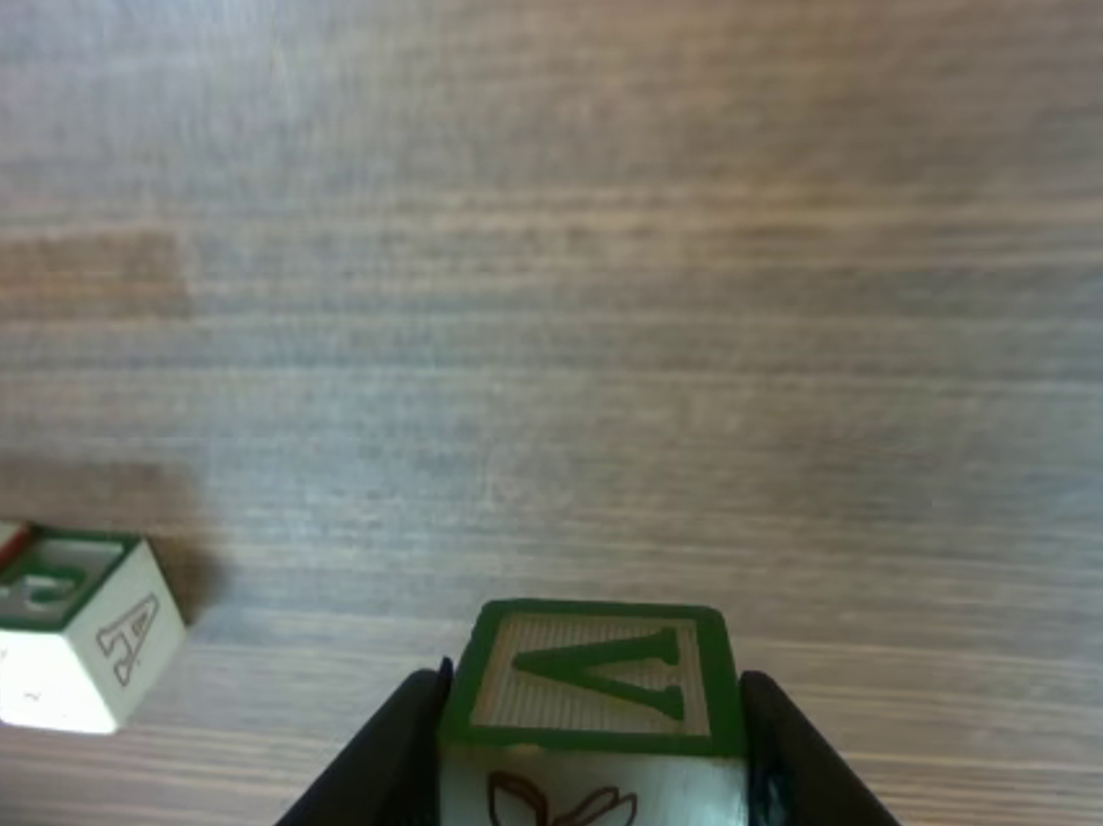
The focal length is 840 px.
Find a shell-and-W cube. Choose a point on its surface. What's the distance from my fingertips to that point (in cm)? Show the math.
Where the fingertips would meet: at (591, 712), depth ≈ 9.5 cm
Shell-and-W cube: at (591, 726), depth ≈ 8.1 cm
Forward = object depth - fingertip depth = 8.1 - 9.5 = -1.4 cm
Right of the fingertips ≈ 0.0 cm
Down from the fingertips ≈ -0.4 cm
Total distance = sqrt(forward^2 + right^2 + down^2) = sqrt((-1.4)^2 + 0.0^2 + (-0.4)^2) = 1.5 cm
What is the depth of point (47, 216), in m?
0.15
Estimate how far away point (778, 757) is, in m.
0.07
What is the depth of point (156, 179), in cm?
14.0
